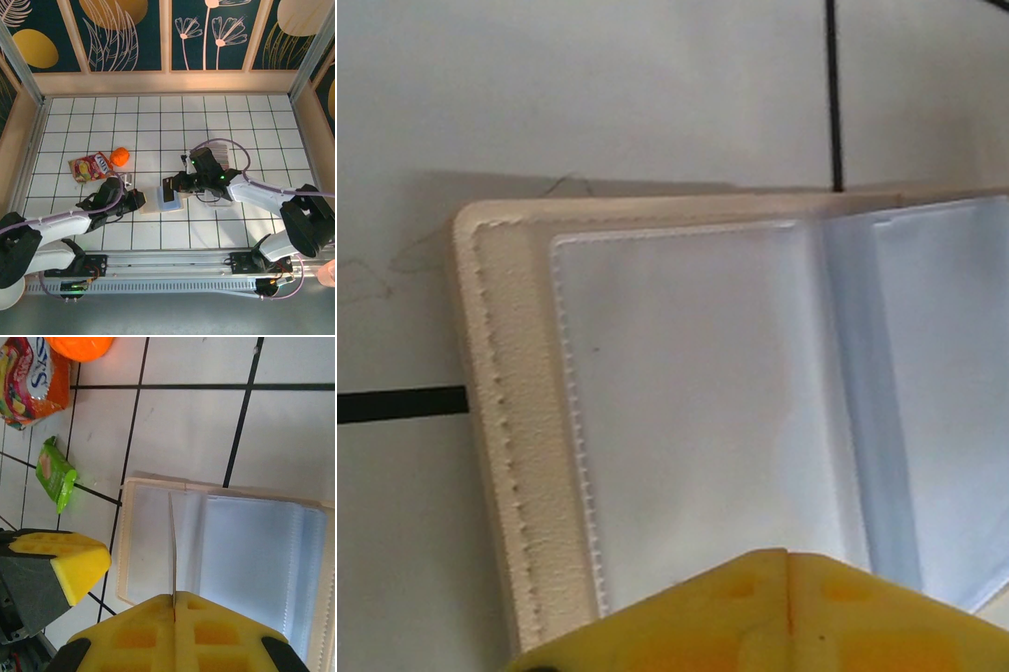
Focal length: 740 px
Straight-line distance, the card holder @ (773, 412) to pixel (989, 504): 7.3cm.
Relative to the camera, pixel (348, 248) sits at a depth of 10.3cm.
The picture puts the card holder @ (773, 412) at a depth of 13.6cm.
Seen from the camera, pixel (628, 212) lies at a depth of 12.5cm.
Pixel (989, 504) appears at a camera distance of 17.1cm.
From the lens, pixel (794, 502) is about 13.6cm away.
Relative to the camera, pixel (1001, 464) sits at a depth of 17.4cm.
In camera coordinates, pixel (976, 561) has a depth of 16.8cm.
